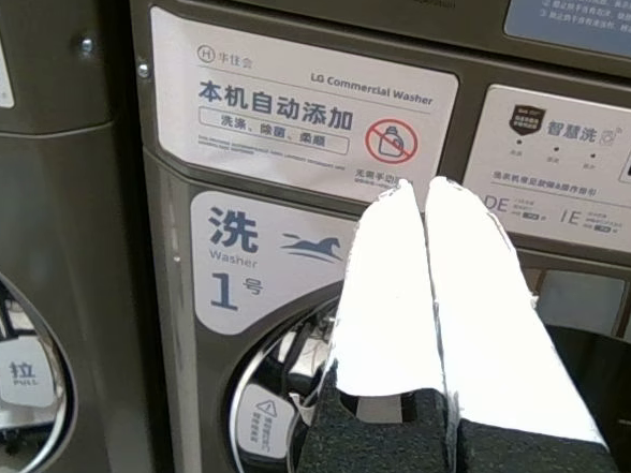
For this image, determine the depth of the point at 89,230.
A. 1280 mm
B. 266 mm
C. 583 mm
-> C
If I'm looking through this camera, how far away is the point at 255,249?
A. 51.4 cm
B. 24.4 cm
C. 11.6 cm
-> A
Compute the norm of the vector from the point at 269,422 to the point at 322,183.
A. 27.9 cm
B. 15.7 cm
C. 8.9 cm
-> A
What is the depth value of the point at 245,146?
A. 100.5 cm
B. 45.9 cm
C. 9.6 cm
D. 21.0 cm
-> B
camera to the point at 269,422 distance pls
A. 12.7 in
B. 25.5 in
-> B
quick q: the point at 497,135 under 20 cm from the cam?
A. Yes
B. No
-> B
